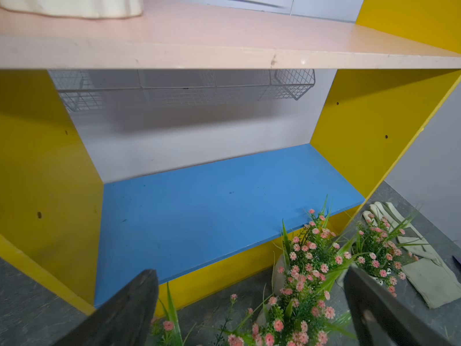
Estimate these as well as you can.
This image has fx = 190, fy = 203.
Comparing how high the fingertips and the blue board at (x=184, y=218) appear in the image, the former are lower.
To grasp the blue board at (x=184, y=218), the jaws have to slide left.
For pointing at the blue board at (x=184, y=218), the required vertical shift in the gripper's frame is down.
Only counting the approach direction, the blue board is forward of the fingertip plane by 20.2 cm.
